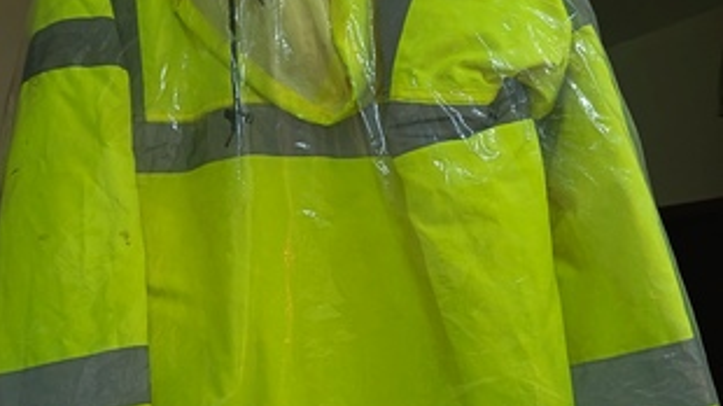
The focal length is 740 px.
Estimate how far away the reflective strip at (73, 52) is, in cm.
74.0
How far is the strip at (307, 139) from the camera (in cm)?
70.5
